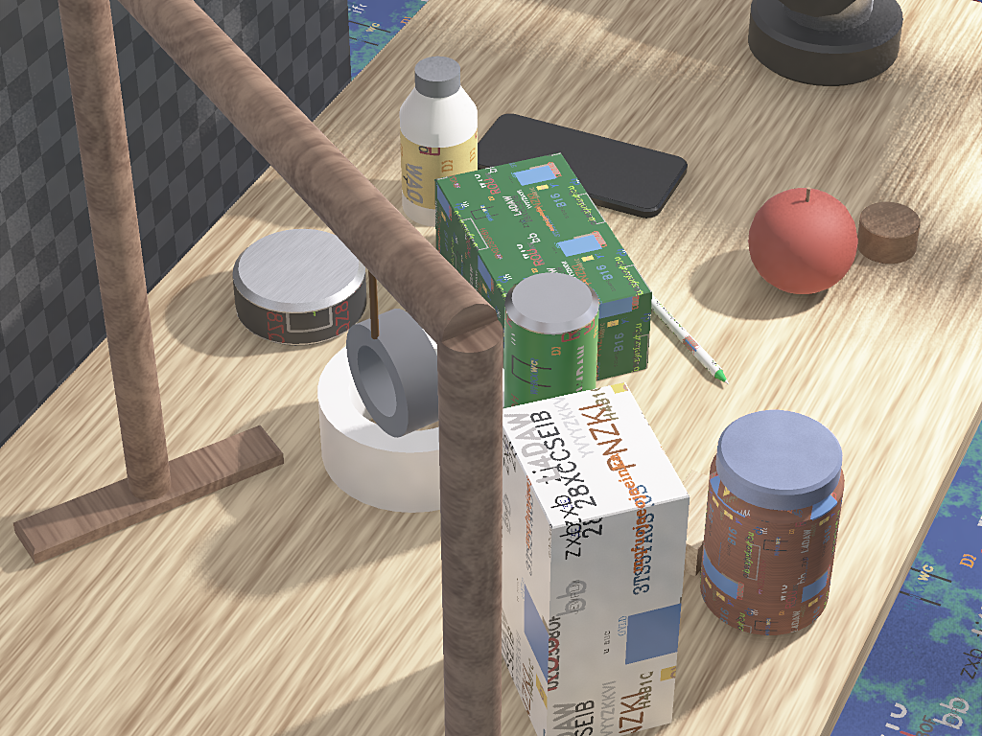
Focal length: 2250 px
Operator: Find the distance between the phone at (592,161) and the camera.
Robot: around 1.57 m
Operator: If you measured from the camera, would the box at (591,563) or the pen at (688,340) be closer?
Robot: the box
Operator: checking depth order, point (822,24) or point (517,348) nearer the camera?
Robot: point (517,348)
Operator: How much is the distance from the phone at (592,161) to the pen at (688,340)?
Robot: around 0.20 m
